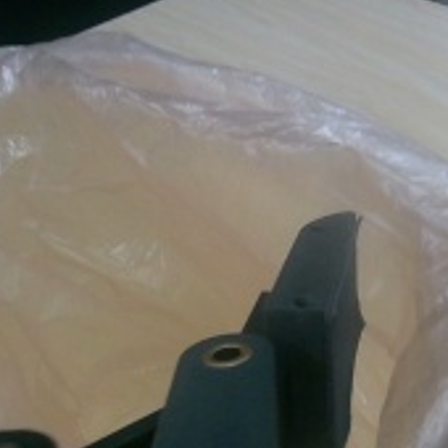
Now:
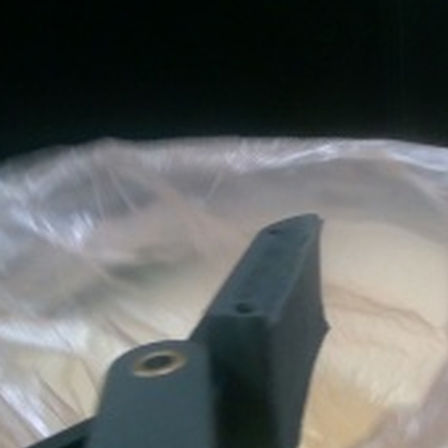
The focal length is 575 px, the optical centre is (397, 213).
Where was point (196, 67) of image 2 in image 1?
out of view
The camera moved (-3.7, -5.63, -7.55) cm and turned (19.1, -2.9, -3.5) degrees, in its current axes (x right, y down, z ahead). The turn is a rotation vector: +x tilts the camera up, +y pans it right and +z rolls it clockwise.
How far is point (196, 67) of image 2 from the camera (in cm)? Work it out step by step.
Match in image 1: out of view, so can't triangulate
Depth by eye ≈ 99.1 cm
